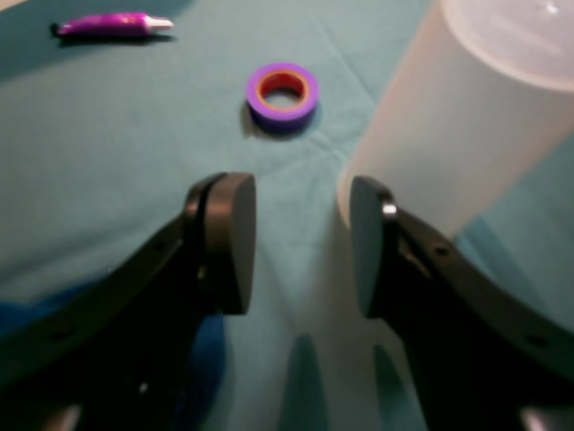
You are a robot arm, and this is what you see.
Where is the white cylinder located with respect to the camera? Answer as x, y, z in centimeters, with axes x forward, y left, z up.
(9.1, -6.1, 4.2)
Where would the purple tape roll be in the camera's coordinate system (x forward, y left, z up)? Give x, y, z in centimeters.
(21.0, 1.3, 6.1)
